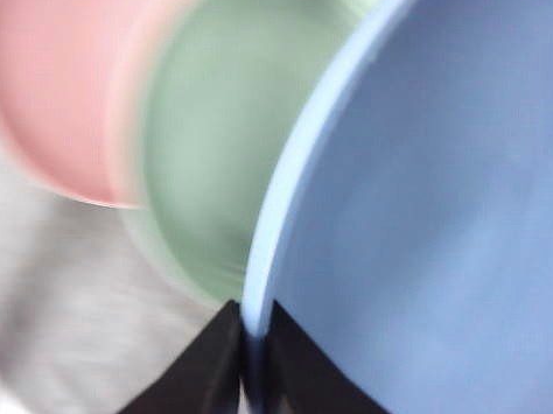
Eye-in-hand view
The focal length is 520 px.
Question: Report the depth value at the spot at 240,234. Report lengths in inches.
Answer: 12.0

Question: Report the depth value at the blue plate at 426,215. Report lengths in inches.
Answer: 6.8

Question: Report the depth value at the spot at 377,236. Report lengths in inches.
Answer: 6.4

